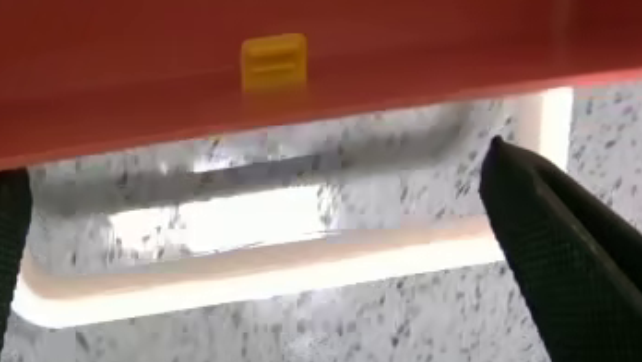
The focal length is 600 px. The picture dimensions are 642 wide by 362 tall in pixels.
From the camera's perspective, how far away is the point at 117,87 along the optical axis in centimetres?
16.1

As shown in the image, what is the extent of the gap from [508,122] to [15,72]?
152 mm

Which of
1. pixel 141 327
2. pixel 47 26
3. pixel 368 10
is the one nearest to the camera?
pixel 47 26

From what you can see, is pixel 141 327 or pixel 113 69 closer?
pixel 113 69

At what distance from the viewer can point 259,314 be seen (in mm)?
207

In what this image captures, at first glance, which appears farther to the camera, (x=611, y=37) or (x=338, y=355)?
(x=338, y=355)

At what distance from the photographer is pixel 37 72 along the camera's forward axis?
15.5 centimetres

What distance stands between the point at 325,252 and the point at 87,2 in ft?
0.342

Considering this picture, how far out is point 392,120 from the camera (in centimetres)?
19.6

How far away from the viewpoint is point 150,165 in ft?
0.591

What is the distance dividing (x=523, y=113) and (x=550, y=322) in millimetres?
104

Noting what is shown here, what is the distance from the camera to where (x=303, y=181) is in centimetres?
19.5

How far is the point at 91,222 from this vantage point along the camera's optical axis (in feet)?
0.595

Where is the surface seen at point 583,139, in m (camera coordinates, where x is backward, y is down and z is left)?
(-0.215, -0.014, -0.085)

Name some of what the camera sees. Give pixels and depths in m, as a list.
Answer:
- handle (261, 270): 0.186 m

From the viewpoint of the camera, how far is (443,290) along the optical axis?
0.726 ft

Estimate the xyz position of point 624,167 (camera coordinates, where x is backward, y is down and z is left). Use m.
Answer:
(-0.222, -0.005, -0.100)

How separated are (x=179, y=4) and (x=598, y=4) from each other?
0.111 m
